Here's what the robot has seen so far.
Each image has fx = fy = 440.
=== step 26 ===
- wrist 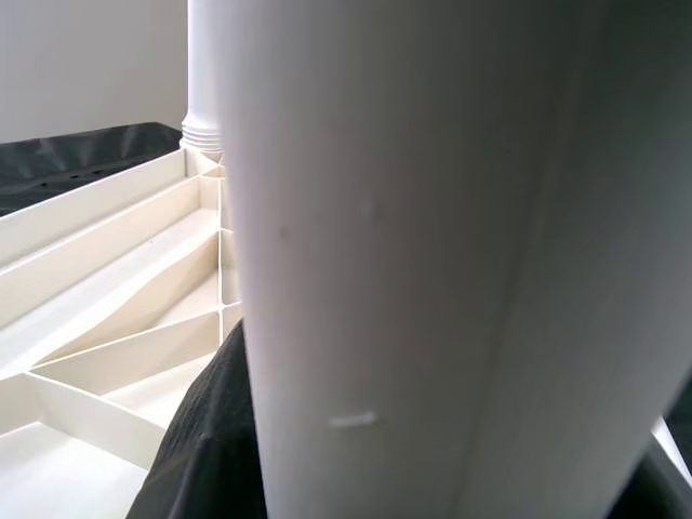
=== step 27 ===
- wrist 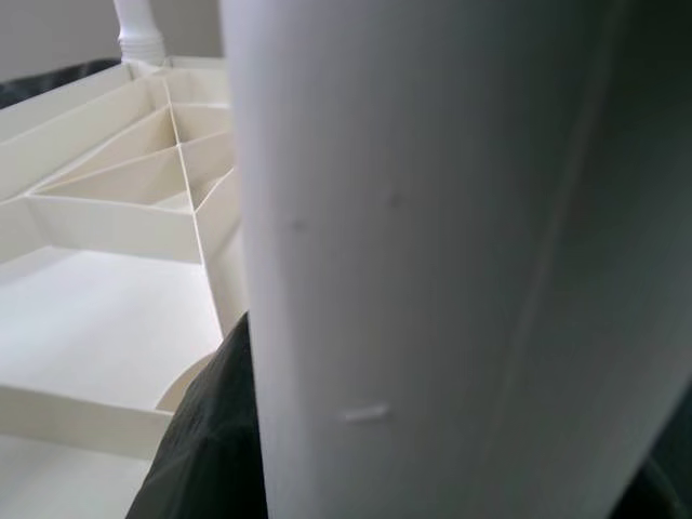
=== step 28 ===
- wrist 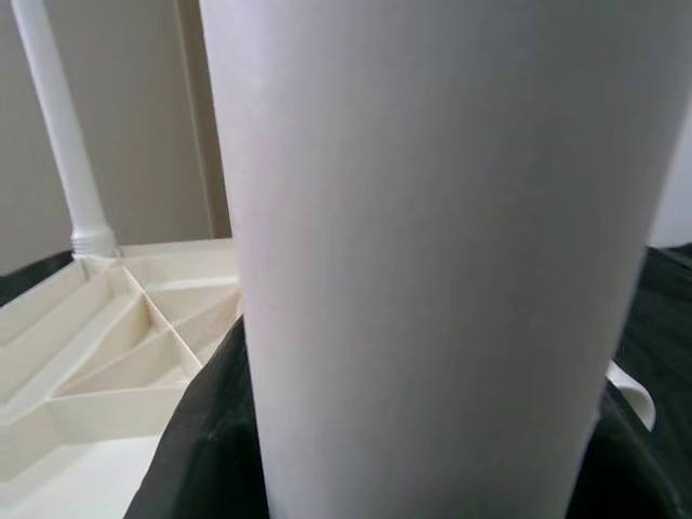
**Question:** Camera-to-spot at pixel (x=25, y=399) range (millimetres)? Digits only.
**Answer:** 272

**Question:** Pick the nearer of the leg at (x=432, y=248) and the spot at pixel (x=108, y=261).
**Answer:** leg at (x=432, y=248)

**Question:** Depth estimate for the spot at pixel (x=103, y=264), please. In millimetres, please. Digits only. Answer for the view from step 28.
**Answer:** 499

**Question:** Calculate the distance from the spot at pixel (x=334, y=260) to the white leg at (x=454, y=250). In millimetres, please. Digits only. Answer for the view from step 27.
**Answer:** 13

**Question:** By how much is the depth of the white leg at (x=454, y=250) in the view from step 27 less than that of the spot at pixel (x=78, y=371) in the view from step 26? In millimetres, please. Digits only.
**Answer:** 153

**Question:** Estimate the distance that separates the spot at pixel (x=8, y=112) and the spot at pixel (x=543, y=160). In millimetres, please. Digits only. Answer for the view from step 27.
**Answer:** 417

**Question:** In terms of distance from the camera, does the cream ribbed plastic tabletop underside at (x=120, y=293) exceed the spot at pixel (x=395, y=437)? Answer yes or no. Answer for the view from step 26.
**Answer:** yes

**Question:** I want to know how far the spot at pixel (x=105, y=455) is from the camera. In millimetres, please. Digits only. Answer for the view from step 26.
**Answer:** 182

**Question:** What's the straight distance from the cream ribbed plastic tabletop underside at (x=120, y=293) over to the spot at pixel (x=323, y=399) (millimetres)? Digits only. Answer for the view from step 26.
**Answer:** 242

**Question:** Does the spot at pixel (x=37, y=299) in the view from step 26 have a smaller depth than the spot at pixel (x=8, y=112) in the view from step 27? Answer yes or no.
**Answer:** yes

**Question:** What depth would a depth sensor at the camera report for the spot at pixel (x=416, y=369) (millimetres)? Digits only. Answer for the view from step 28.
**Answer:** 53

